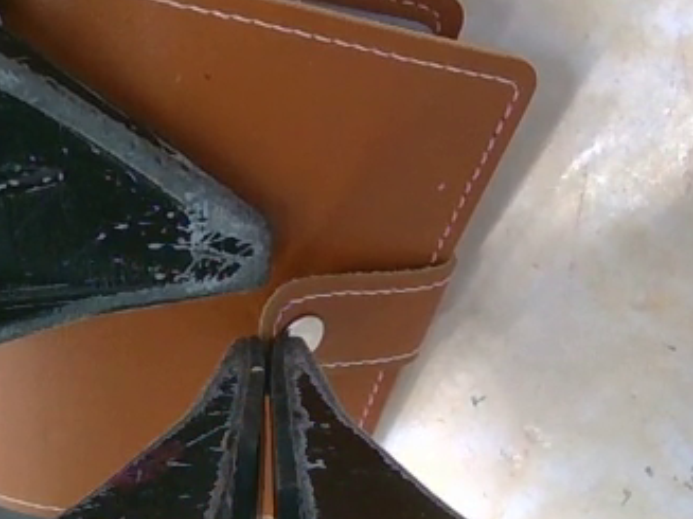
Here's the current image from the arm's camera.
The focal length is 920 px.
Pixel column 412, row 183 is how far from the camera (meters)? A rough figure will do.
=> 0.14m
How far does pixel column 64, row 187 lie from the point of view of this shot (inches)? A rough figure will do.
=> 5in
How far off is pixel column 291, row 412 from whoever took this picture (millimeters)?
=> 110mm
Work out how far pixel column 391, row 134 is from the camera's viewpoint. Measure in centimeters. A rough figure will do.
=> 14cm
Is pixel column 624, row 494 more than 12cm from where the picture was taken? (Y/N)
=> Y
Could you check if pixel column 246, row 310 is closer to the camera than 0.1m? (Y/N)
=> N
